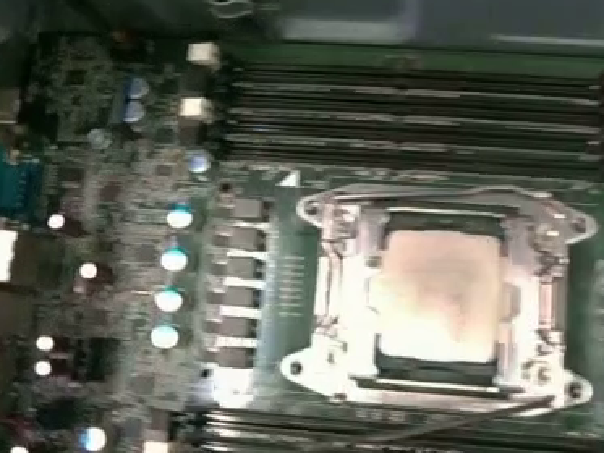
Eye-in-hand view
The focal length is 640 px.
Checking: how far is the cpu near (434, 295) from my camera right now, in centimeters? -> 21.3 centimeters.
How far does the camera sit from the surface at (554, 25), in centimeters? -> 21.3 centimeters.
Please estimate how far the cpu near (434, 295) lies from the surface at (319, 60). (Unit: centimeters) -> 9.8 centimeters.
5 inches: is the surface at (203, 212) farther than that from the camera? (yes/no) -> Yes.
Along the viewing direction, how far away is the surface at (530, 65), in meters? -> 0.228 meters.
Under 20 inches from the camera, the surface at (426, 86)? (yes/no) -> Yes.
